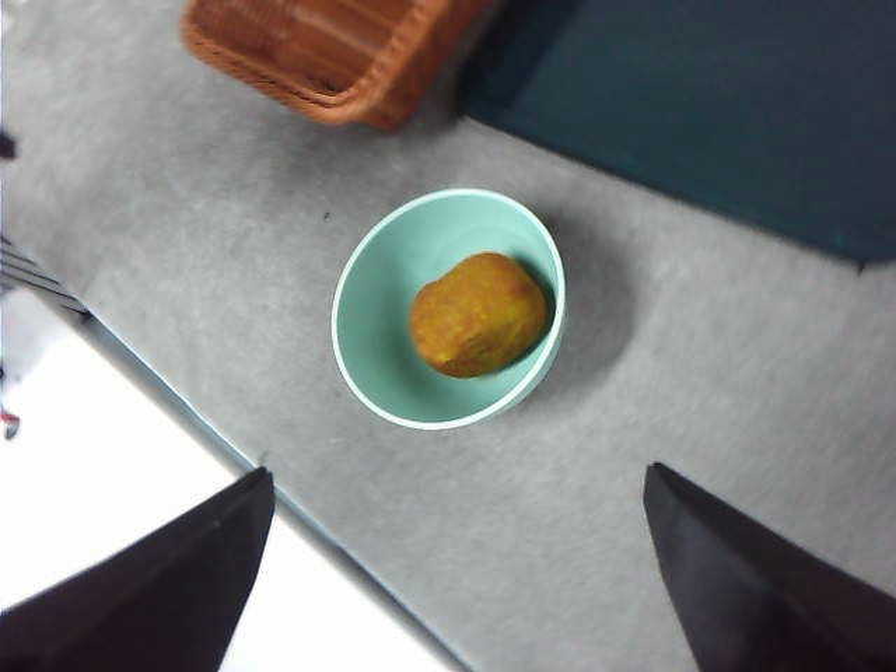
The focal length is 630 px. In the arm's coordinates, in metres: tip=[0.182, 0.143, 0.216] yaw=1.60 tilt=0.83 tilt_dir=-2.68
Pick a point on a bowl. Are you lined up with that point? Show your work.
Bowl: at (450, 224)
Where the gripper would land if lowered vertically: (634, 538)
Error right in the picture: about -0.073 m
Error up in the picture: about 0.156 m
Picture right, in the arm's axes = (cos(yaw), sin(yaw)) = (cos(1.60), sin(1.60)) = (-0.029, 1.000)
Picture up, in the arm's axes = (-sin(yaw), cos(yaw)) = (-1.000, -0.029)
Move = error right * picture right + error up * picture up = -0.073 * (-0.029, 1.000) + 0.156 * (-1.000, -0.029) = (-0.154, -0.078) m
Target = tip + move = (0.182, 0.143) + (-0.154, -0.078) = (0.028, 0.065) m
Length of the move = sqrt((-0.154)^2 + (-0.078)^2) = 0.173 m
Lined up (within 0.02 m)? 0.173 >= 0.02, so no
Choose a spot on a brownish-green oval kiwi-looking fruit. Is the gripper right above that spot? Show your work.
Brownish-green oval kiwi-looking fruit: at (480, 315)
Where the gripper would land if lowered vertically: (634, 538)
Error right in the picture: about -0.054 m
Error up in the picture: about 0.100 m
Picture right, in the arm's axes = (cos(yaw), sin(yaw)) = (cos(1.60), sin(1.60)) = (-0.029, 1.000)
Picture up, in the arm's axes = (-sin(yaw), cos(yaw)) = (-1.000, -0.029)
Move = error right * picture right + error up * picture up = -0.054 * (-0.029, 1.000) + 0.100 * (-1.000, -0.029) = (-0.098, -0.057) m
Target = tip + move = (0.182, 0.143) + (-0.098, -0.057) = (0.084, 0.086) m
Length of the move = sqrt((-0.098)^2 + (-0.057)^2) = 0.113 m
Lined up (within 0.02 m)? 0.113 >= 0.02, so no
